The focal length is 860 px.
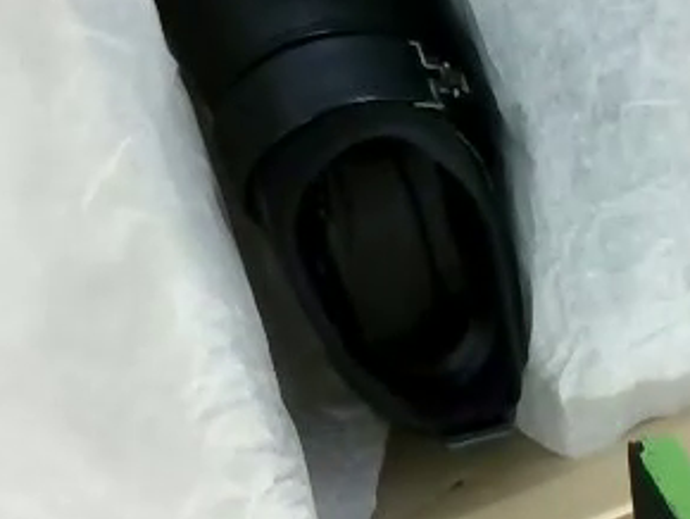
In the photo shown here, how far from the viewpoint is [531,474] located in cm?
29.2

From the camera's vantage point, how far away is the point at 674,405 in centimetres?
28.2

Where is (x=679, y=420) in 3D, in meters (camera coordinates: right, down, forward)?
(0.118, 0.056, 0.285)

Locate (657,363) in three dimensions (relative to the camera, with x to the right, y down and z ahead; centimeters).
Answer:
(10.4, 3.4, 27.1)

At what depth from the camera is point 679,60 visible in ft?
0.756

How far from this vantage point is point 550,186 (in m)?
0.243

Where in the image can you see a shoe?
[315, 77]

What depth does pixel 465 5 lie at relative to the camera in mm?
235

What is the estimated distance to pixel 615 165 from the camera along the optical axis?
0.240 meters

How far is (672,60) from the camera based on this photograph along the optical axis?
23.0 centimetres

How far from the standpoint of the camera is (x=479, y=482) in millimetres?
302
